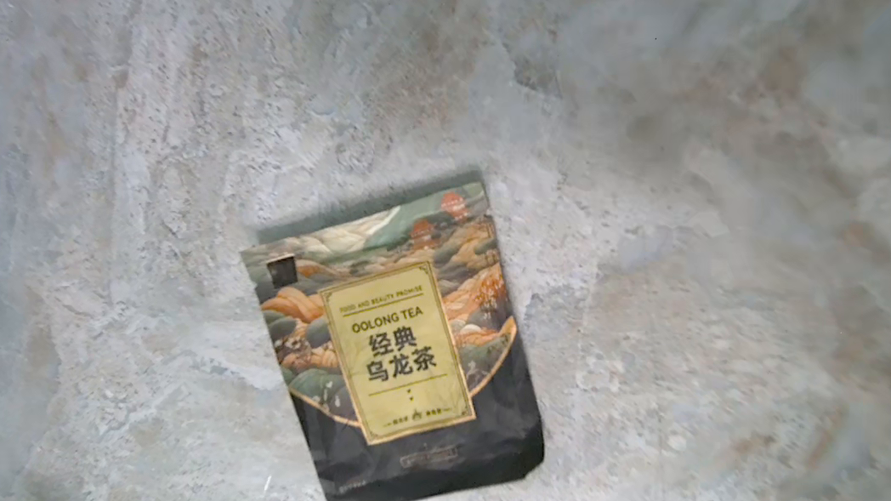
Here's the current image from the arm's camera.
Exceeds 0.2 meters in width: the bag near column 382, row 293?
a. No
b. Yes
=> a
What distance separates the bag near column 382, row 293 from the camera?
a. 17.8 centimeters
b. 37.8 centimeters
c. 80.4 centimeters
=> a
